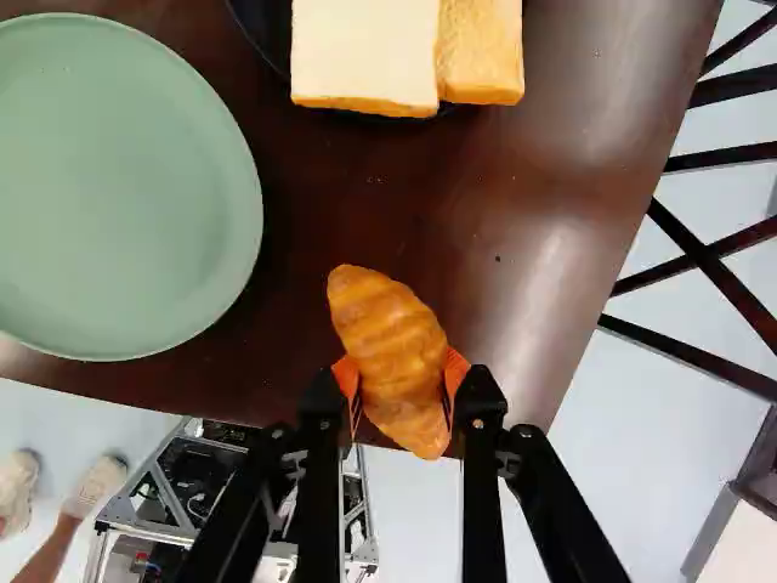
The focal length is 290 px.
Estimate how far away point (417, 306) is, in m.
0.162
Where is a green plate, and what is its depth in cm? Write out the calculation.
Position in the image: (130, 193)
Endpoints: (131, 29), (131, 357)
Apparent span = 357 − 29 = 328 px
Actual span ≈ 25.0 cm
Depth = focal length × actual span / apparent span = 290 × 25.0 / 328 = 22.1 cm
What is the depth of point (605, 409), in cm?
133.6
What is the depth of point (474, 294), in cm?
31.2
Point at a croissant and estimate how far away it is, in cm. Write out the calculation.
Position in the image: (390, 333)
Endpoints: (360, 371), (446, 341)
Apparent span = √((446 − 360)² + (371 − 341)²) = 91 px
Actual span ≈ 5.0 cm
Depth = focal length × actual span / apparent span = 290 × 5.0 / 91 = 15.9 cm
